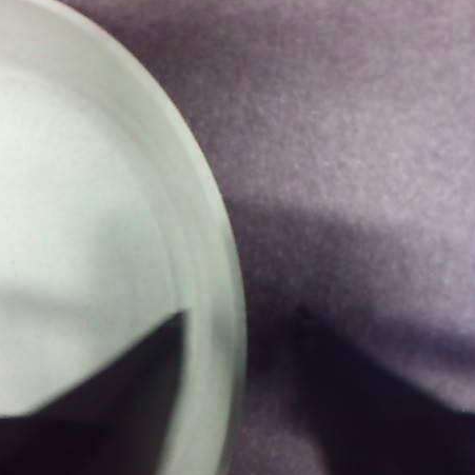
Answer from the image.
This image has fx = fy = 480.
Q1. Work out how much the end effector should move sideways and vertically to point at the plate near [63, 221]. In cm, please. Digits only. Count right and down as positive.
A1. (-5.7, -2.0)

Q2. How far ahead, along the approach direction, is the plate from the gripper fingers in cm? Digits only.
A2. 3.0

